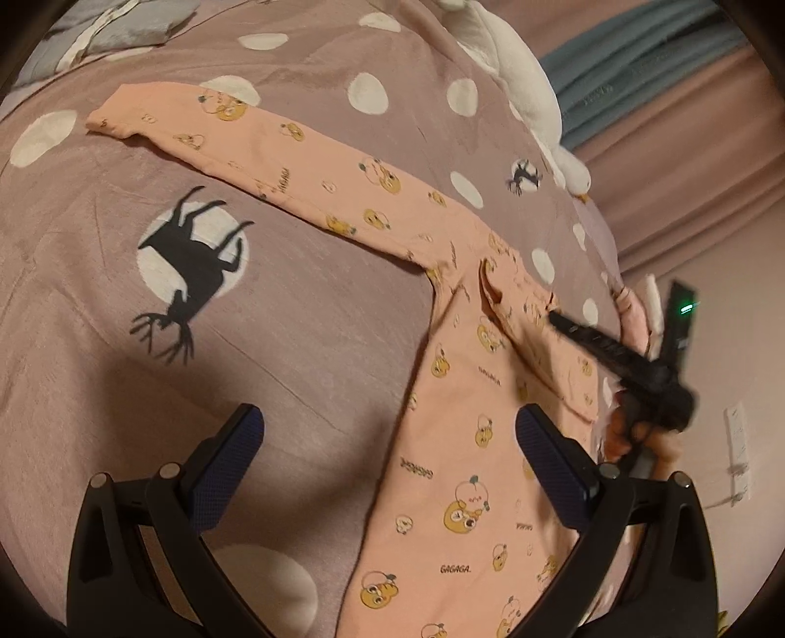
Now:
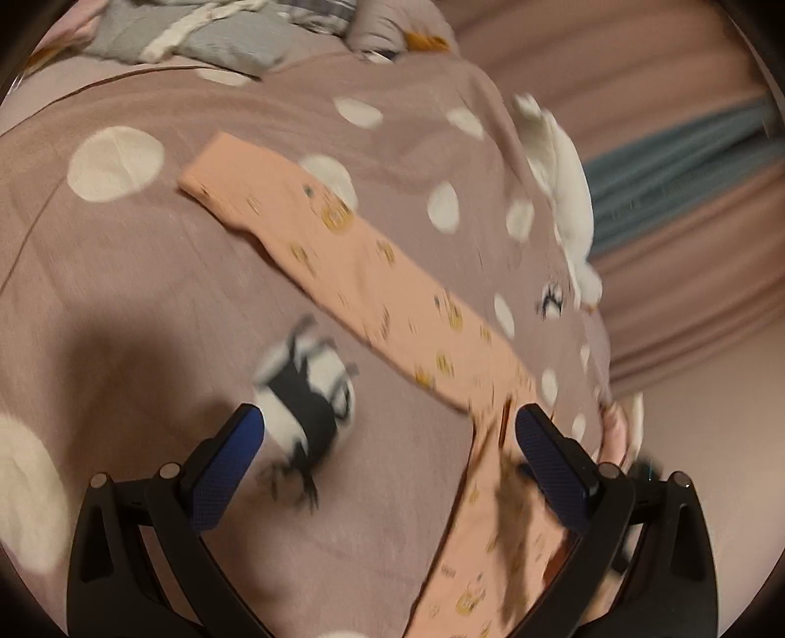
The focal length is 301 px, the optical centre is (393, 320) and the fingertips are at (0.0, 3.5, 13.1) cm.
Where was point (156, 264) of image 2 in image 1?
[67, 183]
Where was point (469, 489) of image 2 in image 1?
[430, 355]
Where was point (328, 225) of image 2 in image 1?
[222, 117]
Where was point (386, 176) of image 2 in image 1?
[291, 76]
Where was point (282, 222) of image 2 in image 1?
[175, 124]
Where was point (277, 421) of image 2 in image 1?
[157, 274]
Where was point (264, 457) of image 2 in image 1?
[141, 314]
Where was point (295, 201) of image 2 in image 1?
[189, 109]
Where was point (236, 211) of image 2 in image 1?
[129, 126]
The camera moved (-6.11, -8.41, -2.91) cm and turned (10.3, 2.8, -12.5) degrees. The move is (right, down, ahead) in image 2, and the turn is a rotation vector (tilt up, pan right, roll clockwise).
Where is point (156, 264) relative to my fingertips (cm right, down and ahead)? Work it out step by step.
Same point in image 1: (67, 183)
Lens distortion: too large to triangulate
Estimated depth: about 12.1 cm
Right of the camera: about -12.6 cm
Down from the camera: about -3.0 cm
From the fingertips = (right, down, depth) - fingertips = (-12.6, -3.0, 12.1) - (0.0, 3.5, 13.1) = (-12.6, -6.5, -1.0) cm
Is that point where the fingertips would close? no
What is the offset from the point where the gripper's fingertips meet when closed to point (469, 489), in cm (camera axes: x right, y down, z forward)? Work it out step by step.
Same point in image 1: (430, 355)
Lens distortion: too large to triangulate
Estimated depth: about 23.0 cm
Right of the camera: about 6.7 cm
Down from the camera: about 14.9 cm
From the fingertips = (right, down, depth) - fingertips = (6.7, 14.9, 23.0) - (0.0, 3.5, 13.1) = (6.7, 11.4, 9.9) cm
Is that point where the fingertips would close? no
